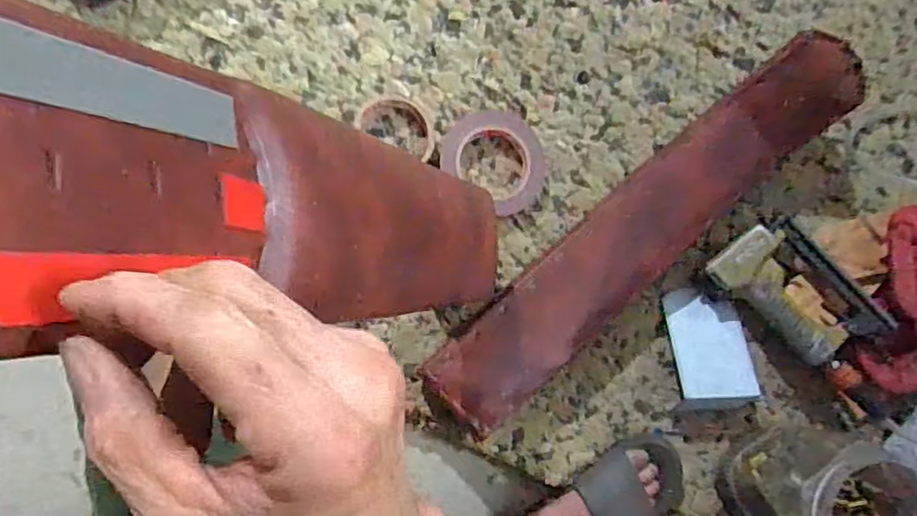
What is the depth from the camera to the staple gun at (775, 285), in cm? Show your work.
Edges: (758, 223), (875, 338)
Actual span across the line of sight ≈ 19.1 cm
Span in the image = √((875 − 758)² + (338 − 223)²) = 164 px
Focal length ≈ 640 px
Depth = focal length × actual span / span in the image = 640 × 19.1 / 164 = 74.5 cm
